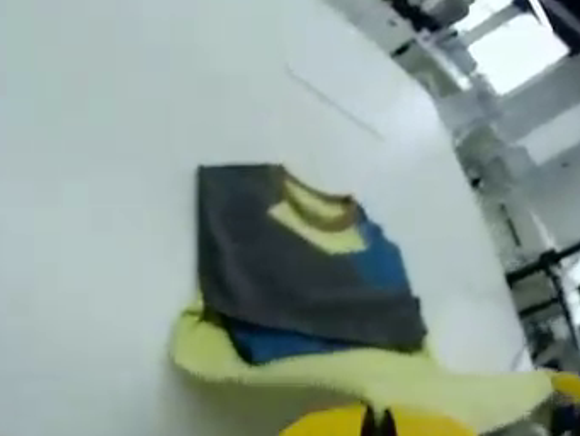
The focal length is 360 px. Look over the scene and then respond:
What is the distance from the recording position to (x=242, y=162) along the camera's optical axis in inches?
16.43

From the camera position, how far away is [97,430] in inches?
7.25

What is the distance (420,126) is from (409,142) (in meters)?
0.21

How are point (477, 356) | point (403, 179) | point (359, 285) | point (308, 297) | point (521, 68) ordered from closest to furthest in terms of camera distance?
point (308, 297) → point (359, 285) → point (477, 356) → point (403, 179) → point (521, 68)

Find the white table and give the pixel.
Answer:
[21,143]

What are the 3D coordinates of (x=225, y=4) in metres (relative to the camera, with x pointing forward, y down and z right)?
(0.599, -0.403, -0.145)

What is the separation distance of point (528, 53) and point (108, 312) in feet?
24.17

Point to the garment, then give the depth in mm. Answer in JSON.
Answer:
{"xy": [303, 263], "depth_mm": 386}

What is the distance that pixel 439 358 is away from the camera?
0.47 m

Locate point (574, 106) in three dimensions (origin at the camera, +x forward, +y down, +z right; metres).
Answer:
(3.173, -1.461, 3.244)

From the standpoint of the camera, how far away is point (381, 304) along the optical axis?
16.46 inches

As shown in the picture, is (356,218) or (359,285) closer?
(359,285)

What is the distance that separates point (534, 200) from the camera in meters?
4.39

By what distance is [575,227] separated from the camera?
3.77 meters

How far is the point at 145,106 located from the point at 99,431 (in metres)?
0.31

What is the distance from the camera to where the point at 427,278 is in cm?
56.4

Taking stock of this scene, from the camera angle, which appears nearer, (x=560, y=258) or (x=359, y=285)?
(x=359, y=285)

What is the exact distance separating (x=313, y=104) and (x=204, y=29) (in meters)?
0.23

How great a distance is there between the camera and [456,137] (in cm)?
252.2
